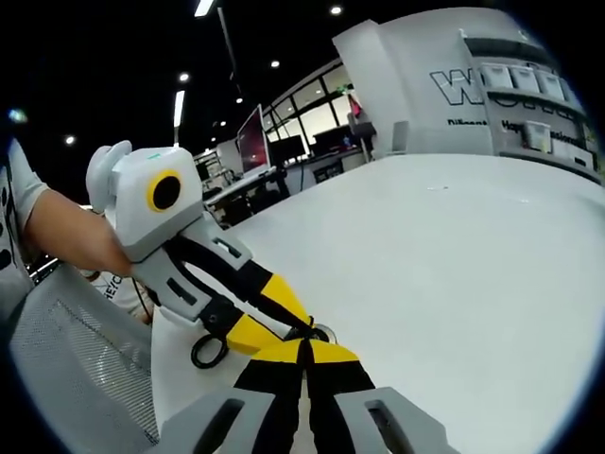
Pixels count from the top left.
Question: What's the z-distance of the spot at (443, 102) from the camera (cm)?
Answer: 139.3 centimeters.

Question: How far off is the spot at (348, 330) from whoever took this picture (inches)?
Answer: 6.0 inches.

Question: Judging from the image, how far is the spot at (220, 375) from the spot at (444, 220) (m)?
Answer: 0.338 meters.

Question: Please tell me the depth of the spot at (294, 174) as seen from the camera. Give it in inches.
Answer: 77.4 inches.

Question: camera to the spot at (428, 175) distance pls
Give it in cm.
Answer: 47.6 centimeters.

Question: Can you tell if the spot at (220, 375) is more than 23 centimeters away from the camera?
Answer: No.

